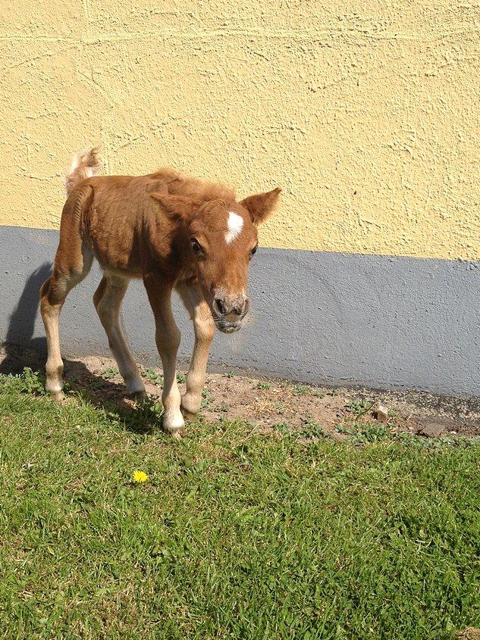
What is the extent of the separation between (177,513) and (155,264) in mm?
1479

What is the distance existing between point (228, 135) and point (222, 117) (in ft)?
0.48

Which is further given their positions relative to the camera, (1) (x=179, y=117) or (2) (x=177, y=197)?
(1) (x=179, y=117)

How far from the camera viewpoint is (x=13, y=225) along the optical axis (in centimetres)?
583

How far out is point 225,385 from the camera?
17.2 ft

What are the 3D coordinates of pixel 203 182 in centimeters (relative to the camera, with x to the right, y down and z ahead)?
(-22, -83, 401)

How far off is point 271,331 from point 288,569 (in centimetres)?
263

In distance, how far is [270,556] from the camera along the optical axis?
2.98 m

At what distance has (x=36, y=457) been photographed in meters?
3.79

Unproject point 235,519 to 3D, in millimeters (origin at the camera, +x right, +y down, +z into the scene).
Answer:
(-23, 985, 3273)

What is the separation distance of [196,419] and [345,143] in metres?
2.31

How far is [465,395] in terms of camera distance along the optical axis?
5.00 m

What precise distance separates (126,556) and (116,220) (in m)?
2.22

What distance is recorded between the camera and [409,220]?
4.92 m

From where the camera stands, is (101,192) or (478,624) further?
(101,192)

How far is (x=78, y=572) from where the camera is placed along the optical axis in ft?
9.41

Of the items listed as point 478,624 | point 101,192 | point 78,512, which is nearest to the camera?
point 478,624

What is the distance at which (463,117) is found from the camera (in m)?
4.72

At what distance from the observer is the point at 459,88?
4692 mm

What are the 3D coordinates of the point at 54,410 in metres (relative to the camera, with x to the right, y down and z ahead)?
(-1.27, 0.62, 4.52)

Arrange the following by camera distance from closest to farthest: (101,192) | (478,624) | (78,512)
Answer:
(478,624) < (78,512) < (101,192)

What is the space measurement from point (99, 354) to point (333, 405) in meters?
2.15

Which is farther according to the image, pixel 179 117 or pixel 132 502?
pixel 179 117
